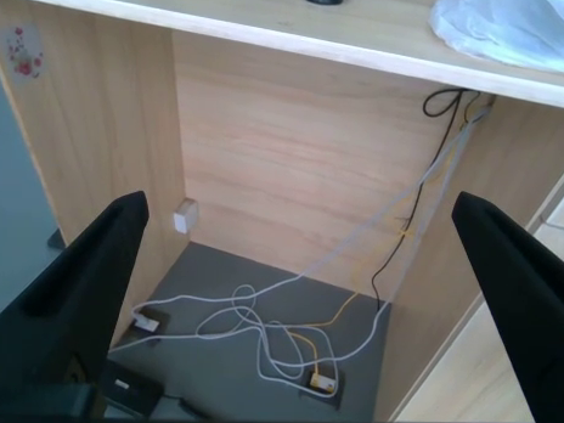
If I'm looking through this camera, how far away is point (455, 179)?
Options: 93.0 centimetres | 28.5 centimetres | 51.5 centimetres
Answer: 93.0 centimetres
If I'm looking through this camera, how far away is point (68, 110)?
Options: 77.2 centimetres | 37.1 centimetres | 17.9 centimetres
Answer: 77.2 centimetres
If I'm looking through this camera, how far away is point (84, 24)?
Options: 74.8 centimetres | 150.9 centimetres
Answer: 74.8 centimetres
If I'm looking through this camera, how far away is point (173, 16)?
Options: 45.7 centimetres | 19.4 centimetres | 29.8 centimetres
Answer: 45.7 centimetres
If I'm looking through this camera, how far away is point (165, 265)?
Options: 68.0 centimetres | 17.5 centimetres | 34.5 centimetres | 133.9 centimetres
Answer: 133.9 centimetres
If I'm looking through this camera, how far away is point (302, 120)?
Options: 65.8 centimetres | 104.4 centimetres | 165.8 centimetres
Answer: 104.4 centimetres
Point (235, 316) — depth?
Options: 60.4 centimetres | 126.6 centimetres
Answer: 126.6 centimetres
